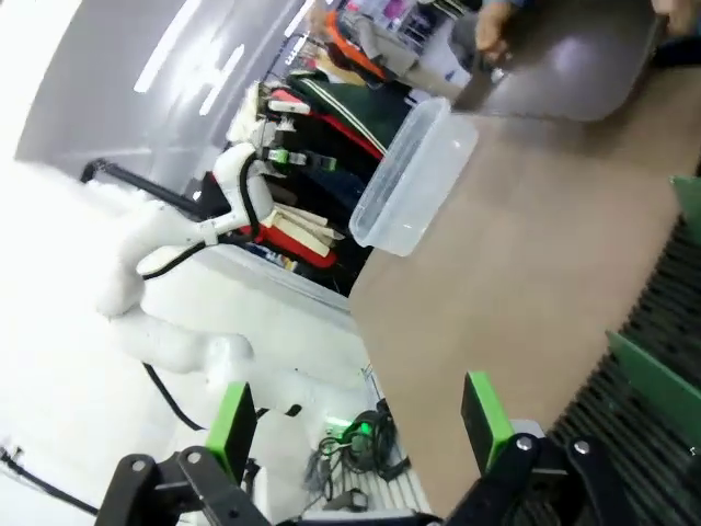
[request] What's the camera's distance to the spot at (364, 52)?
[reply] 2.94 metres.
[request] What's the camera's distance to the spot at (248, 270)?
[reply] 2.13 metres.
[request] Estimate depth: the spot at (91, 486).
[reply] 2.16 metres.
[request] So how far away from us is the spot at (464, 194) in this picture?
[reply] 0.67 metres.
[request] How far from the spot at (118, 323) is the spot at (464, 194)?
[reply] 0.77 metres.
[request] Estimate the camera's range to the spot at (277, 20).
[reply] 5.33 metres.
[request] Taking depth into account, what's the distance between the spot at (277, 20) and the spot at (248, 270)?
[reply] 5.15 metres.
